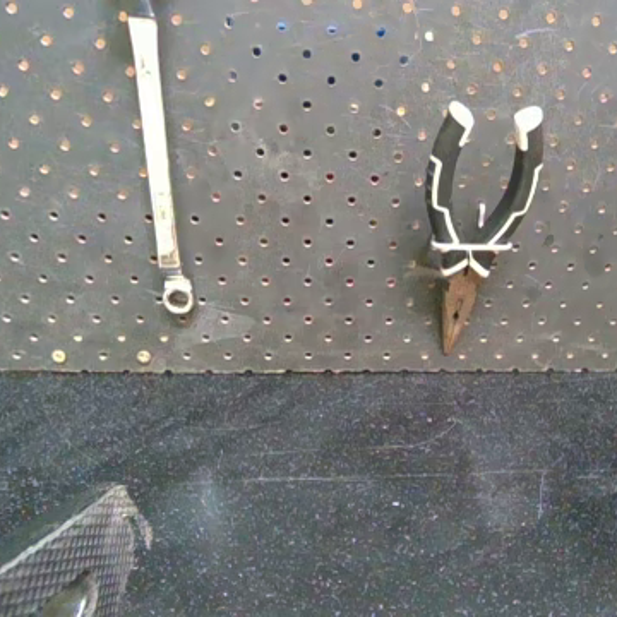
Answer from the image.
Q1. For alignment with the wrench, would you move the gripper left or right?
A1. left

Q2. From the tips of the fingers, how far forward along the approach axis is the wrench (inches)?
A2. 8.9

